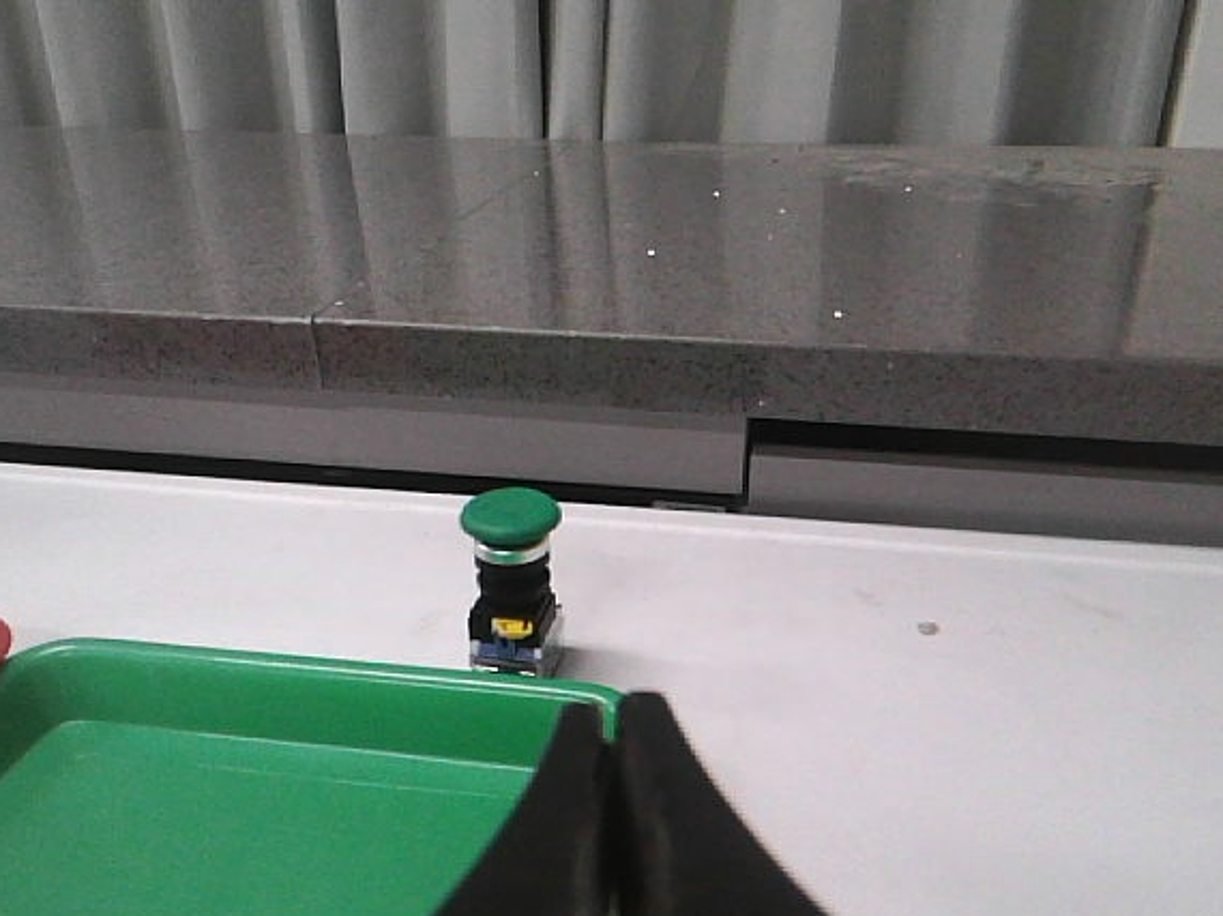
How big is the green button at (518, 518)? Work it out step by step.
Physical span ~ 3.6 cm
Edge pixels: (462, 518), (558, 518)
Span in the image = 558 - 462 = 96 px
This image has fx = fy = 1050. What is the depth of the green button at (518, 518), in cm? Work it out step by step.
Depth = focal length * physical span / span in the image = 1050 * 3.6 / 96 = 39.4 cm
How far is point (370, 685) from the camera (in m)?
0.389
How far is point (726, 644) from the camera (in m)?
0.452
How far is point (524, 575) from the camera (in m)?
0.400
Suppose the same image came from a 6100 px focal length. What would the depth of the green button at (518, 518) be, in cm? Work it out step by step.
Depth = focal length * physical span / span in the image = 6100 * 3.6 / 96 = 228.8 cm
